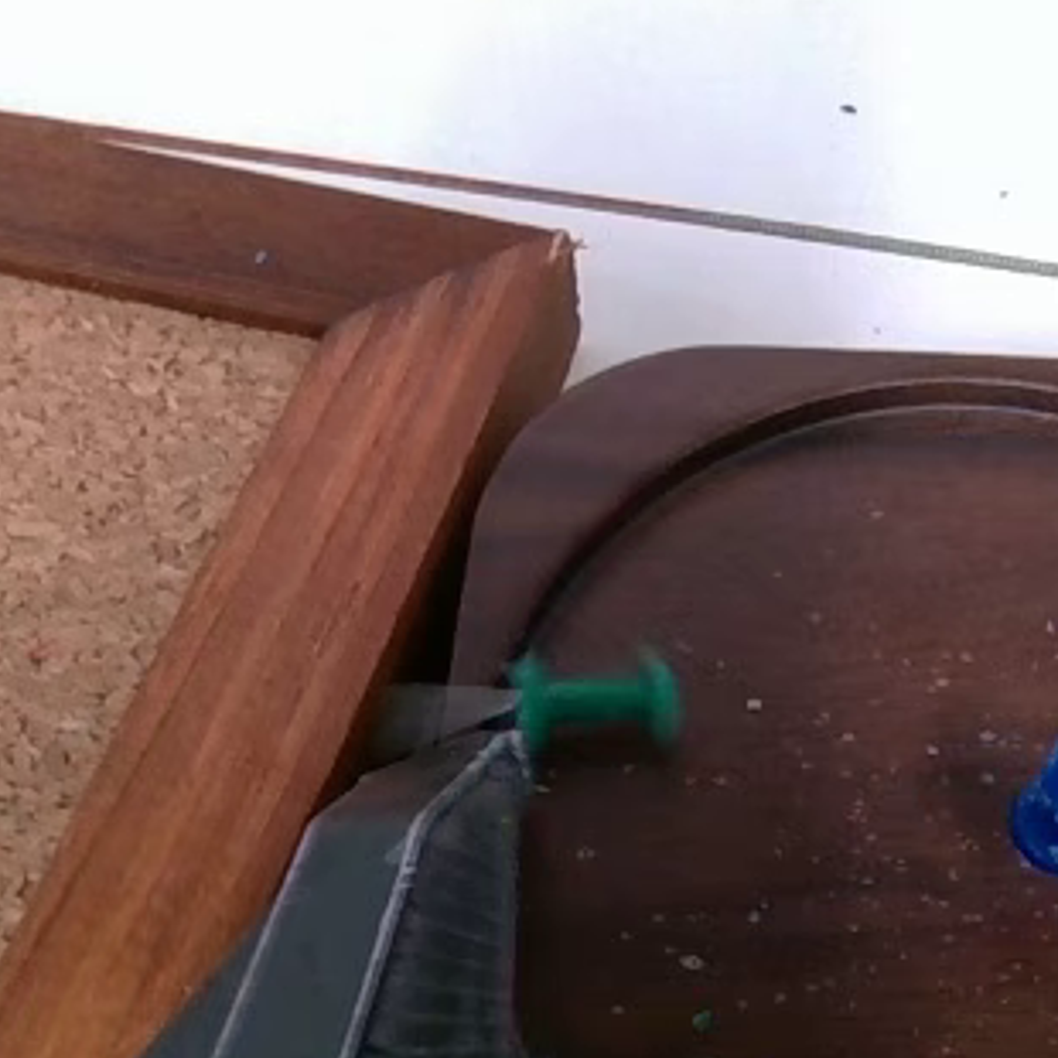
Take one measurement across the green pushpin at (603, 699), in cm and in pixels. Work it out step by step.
Actual span ≈ 1.4 cm
Edge pixels: (516, 709), (679, 692)
Span in the image = √((679 - 516)² + (709 - 692)²) = 164 px
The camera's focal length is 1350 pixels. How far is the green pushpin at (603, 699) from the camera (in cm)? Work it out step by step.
Distance from the camera = focal length × actual span / span in the image = 1350 × 1.4 / 164 = 11.5 cm
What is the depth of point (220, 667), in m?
0.111
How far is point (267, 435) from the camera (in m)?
0.126
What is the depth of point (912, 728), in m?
0.115
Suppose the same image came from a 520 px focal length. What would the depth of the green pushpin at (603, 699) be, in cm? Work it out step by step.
Distance from the camera = focal length × actual span / span in the image = 520 × 1.4 / 164 = 4.4 cm
